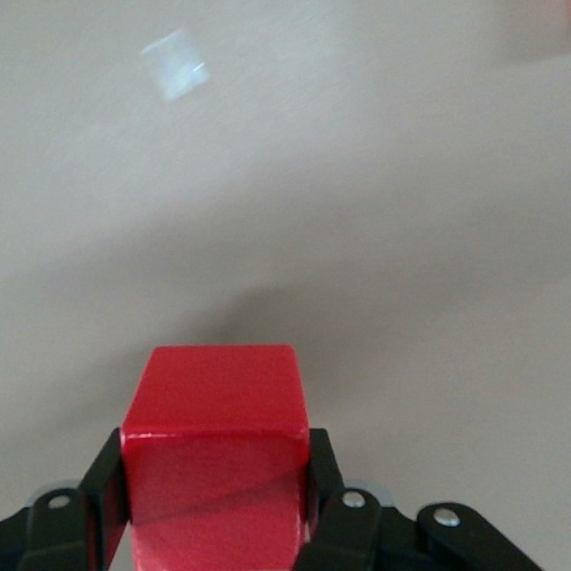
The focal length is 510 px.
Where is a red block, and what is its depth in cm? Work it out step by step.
Pixel: (215, 430)
Edge pixels: (123, 458), (308, 458)
Size in the image = 308 - 123 = 185 px
Actual size: about 4.9 cm
Depth = focal length * actual size / size in the image = 510 * 4.9 / 185 = 13.5 cm
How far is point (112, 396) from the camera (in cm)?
30.1
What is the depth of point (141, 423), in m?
0.14
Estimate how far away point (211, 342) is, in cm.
29.8
